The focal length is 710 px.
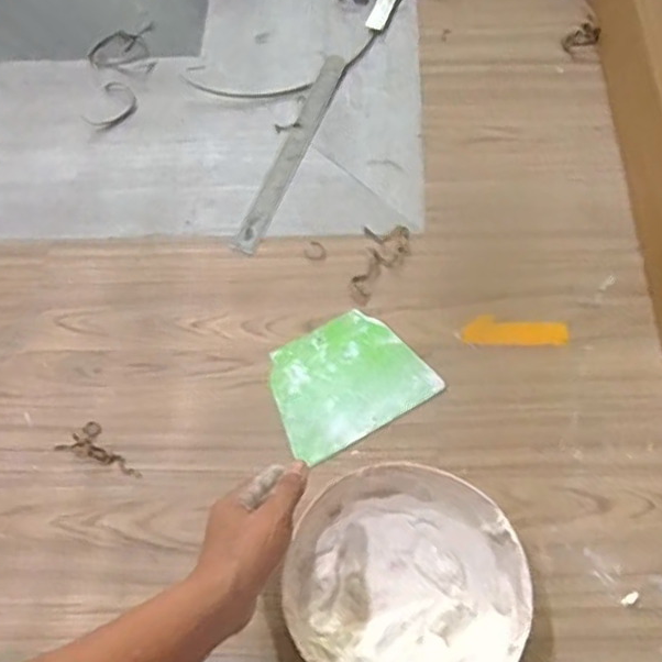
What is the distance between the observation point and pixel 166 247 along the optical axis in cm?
82.8

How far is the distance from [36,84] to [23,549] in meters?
0.612

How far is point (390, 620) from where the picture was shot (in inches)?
24.88

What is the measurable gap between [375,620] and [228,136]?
0.595 metres

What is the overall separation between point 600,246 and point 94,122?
0.647 metres

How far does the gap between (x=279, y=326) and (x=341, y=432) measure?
13.9 centimetres

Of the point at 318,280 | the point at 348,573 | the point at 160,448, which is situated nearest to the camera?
the point at 348,573

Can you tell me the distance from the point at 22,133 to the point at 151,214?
0.235 metres

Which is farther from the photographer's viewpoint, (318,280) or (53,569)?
(318,280)

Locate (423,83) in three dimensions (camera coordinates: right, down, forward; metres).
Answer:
(0.121, -0.323, 0.923)

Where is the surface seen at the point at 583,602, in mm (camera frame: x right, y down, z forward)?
(228, 244, 644)

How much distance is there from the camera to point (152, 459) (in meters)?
0.719

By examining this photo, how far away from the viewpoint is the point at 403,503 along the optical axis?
0.687 meters

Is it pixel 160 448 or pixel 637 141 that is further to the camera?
pixel 637 141

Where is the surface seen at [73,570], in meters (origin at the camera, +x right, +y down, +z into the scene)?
(-0.246, 0.228, 0.677)

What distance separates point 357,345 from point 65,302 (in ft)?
1.114

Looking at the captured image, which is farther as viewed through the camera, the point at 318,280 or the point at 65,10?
the point at 65,10

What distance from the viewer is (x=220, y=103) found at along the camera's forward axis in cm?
92.4

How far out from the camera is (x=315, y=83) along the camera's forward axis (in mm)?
934

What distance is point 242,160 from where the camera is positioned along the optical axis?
0.883 meters

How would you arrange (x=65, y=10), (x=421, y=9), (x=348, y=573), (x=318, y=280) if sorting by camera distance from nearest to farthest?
1. (x=348, y=573)
2. (x=318, y=280)
3. (x=421, y=9)
4. (x=65, y=10)

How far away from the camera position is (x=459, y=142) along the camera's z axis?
878 mm

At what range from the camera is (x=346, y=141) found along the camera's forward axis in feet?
2.930
